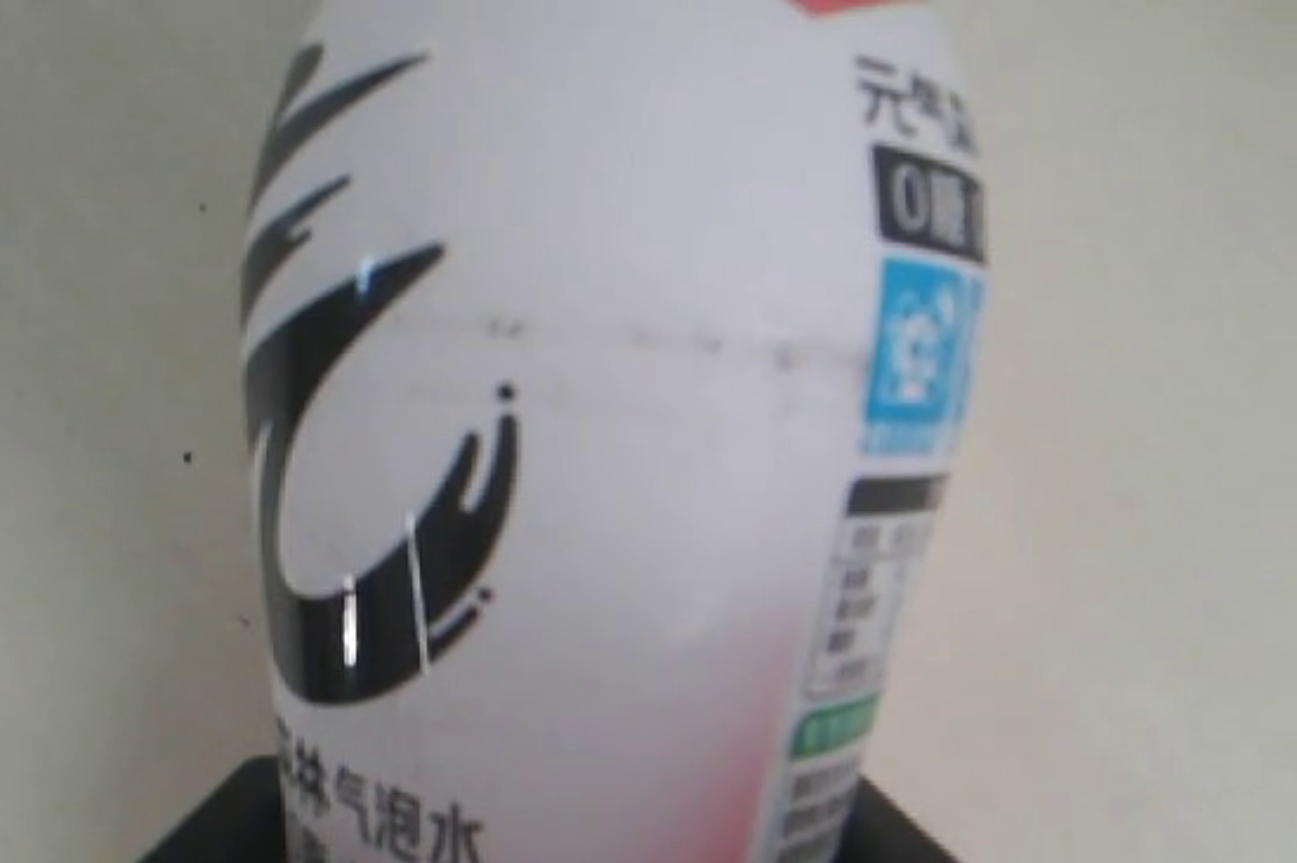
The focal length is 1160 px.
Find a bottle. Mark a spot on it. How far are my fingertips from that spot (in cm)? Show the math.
Where the fingertips would meet: pixel (553, 846), depth ~ 12.0 cm
Bottle: pixel (614, 281), depth ~ 7.6 cm
Ahead = object depth - fingertip depth = 7.6 - 12.0 = -4.4 cm
Right of the fingertips ~ 0.3 cm
Down from the fingertips ~ -4.9 cm
Straight-line distance = sqrt(ahead**2 + right**2 + down**2) = sqrt((-4.4)**2 + 0.3**2 + (-4.9)**2) = 6.6 cm
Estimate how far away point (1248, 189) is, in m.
0.131
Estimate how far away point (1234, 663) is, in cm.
13.9
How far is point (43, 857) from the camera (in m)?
0.165
